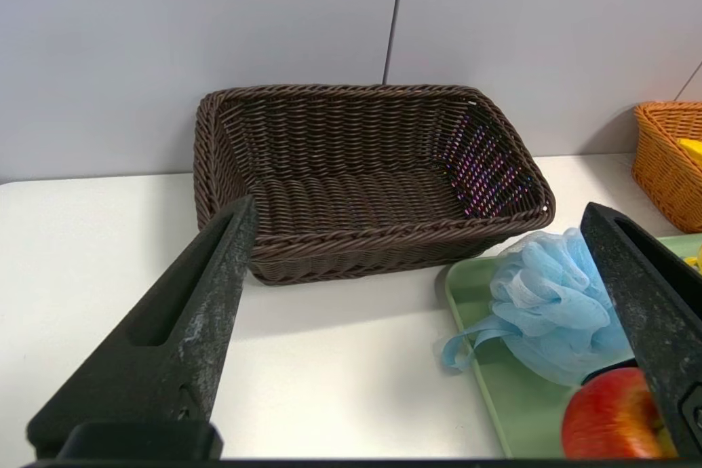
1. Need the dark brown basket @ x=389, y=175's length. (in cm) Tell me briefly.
29.5 cm.
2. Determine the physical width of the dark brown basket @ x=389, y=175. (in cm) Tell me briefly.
Best guess: 18.7 cm.
